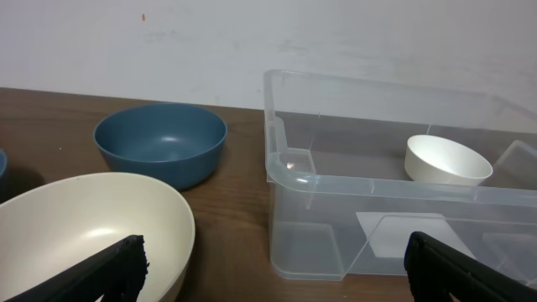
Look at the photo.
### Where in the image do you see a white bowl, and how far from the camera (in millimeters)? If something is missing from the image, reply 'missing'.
446,162, 417 millimeters

